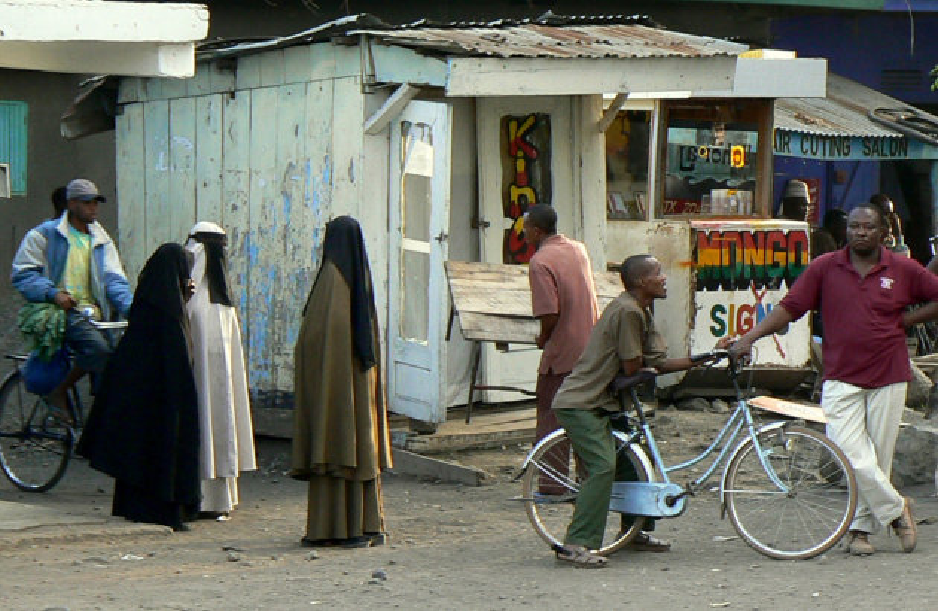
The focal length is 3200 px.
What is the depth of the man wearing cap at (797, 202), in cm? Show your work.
Edges: (796, 178), (796, 220)
True size ~ 34.9 cm
Apparent size = 220 - 178 = 42 px
Distance = focal length * true size / apparent size = 3200 * 34.9 / 42 = 2659.0 cm
